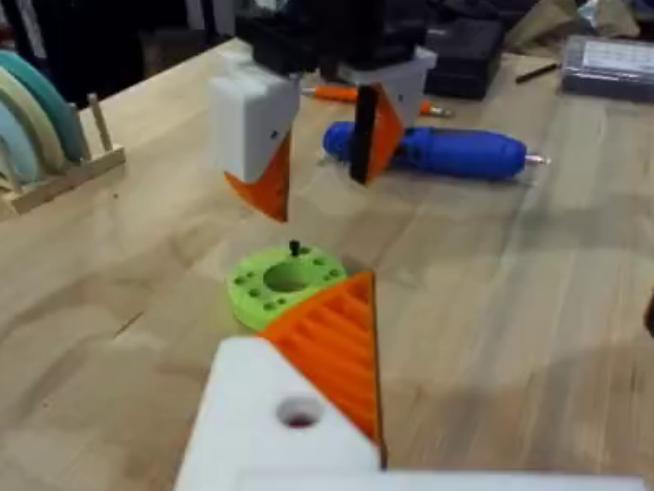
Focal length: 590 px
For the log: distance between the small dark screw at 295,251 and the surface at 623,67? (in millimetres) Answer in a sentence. A string stretched from the small dark screw at 295,251 to the surface at 623,67 would measure 587 millimeters.
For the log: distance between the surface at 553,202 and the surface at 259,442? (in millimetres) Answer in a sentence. A string stretched from the surface at 553,202 to the surface at 259,442 would measure 501 millimeters.
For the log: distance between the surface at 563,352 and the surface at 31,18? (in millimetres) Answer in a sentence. A string stretched from the surface at 563,352 to the surface at 31,18 would measure 2833 millimeters.
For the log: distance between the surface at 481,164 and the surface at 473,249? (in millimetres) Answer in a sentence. A string stretched from the surface at 481,164 to the surface at 473,249 would measure 114 millimeters.
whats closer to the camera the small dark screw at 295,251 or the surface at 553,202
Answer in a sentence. Between the small dark screw at 295,251 and the surface at 553,202, the one closer to the camera is the small dark screw at 295,251.
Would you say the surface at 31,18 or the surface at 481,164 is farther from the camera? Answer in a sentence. Measured from the camera, the farther of the surface at 31,18 and the surface at 481,164 is the surface at 31,18.
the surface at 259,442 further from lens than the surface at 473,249 no
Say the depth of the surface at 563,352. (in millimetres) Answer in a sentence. The surface at 563,352 lies at roughly 396 millimeters from the camera.
